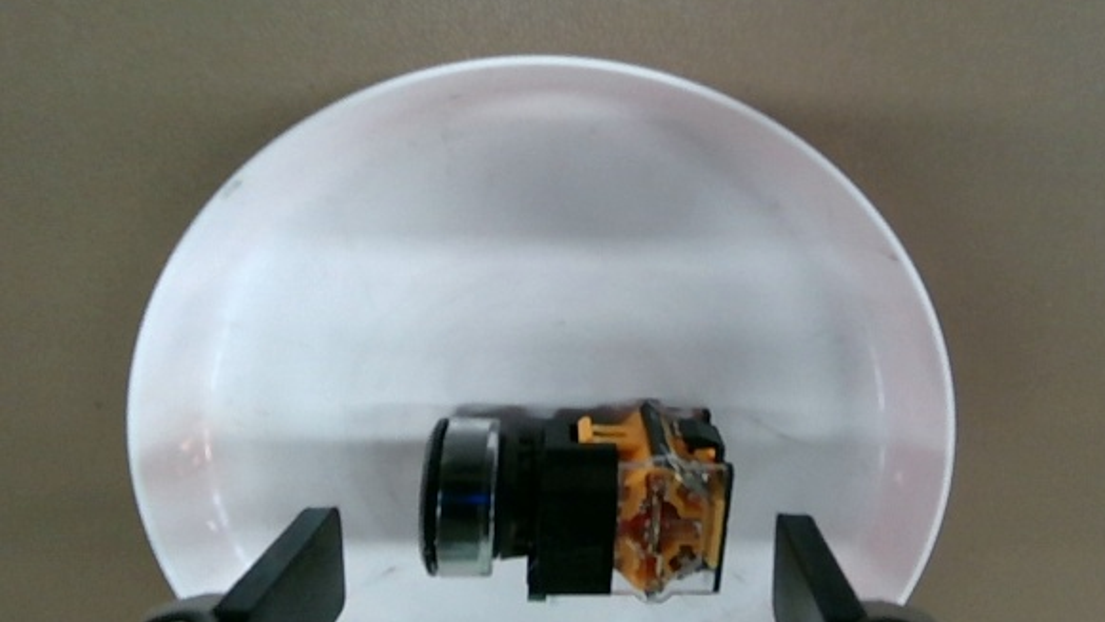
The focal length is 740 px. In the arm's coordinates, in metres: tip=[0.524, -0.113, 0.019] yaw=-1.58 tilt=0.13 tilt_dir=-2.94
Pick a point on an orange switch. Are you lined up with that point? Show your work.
Orange switch: pixel (581, 499)
Going straight down, the gripper lands at: (564, 531)
Gap right in the picture ≈ 0.004 m
Gap up in the picture ≈ 0.012 m
Picture right, in the arm's axes = (cos(yaw), sin(yaw)) = (cos(-1.58), sin(-1.58)) = (-0.009, -1.000)
Picture up, in the arm's axes = (-sin(yaw), cos(yaw)) = (1.000, -0.009)
Move = gap right × picture right + gap up × picture up = 0.004 × (-0.009, -1.000) + 0.012 × (1.000, -0.009) = (0.012, -0.004) m
Target = tip + move = (0.524, -0.113) + (0.012, -0.004) = (0.536, -0.117) m
Length of the move = √(0.012² + (-0.004)²) = 0.013 m
Lined up (within 0.02 m)? 0.013 < 0.02, so yes
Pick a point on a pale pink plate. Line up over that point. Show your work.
Pale pink plate: pixel (535, 223)
Going straight down, the gripper lands at: (564, 531)
Gap right in the picture ≈ -0.005 m
Gap up in the picture ≈ 0.066 m
Picture right, in the arm's axes = (cos(yaw), sin(yaw)) = (cos(-1.58), sin(-1.58)) = (-0.009, -1.000)
Picture up, in the arm's axes = (-sin(yaw), cos(yaw)) = (1.000, -0.009)
Move = gap right × picture right + gap up × picture up = -0.005 × (-0.009, -1.000) + 0.066 × (1.000, -0.009) = (0.066, 0.004) m
Target = tip + move = (0.524, -0.113) + (0.066, 0.004) = (0.590, -0.109) m
Length of the move = √(0.066² + 0.004²) = 0.066 m
Lined up before the move (within 0.02 m)? 0.066 ≥ 0.02, so no
